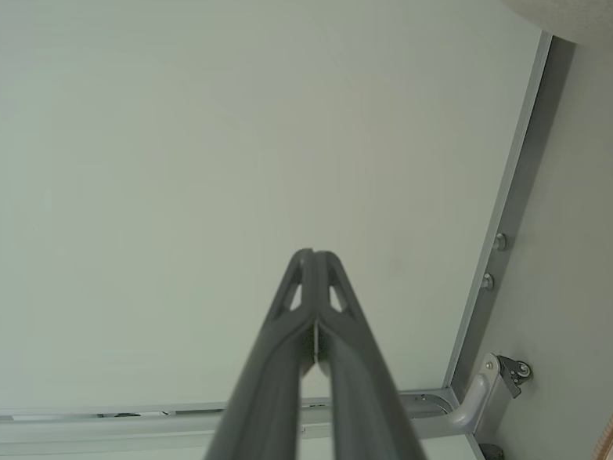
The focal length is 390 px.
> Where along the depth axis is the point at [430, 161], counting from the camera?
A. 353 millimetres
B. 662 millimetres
B
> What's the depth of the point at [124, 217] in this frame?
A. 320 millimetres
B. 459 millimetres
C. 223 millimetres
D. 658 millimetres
D
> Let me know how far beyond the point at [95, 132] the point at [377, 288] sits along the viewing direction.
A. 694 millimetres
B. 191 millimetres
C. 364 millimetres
B
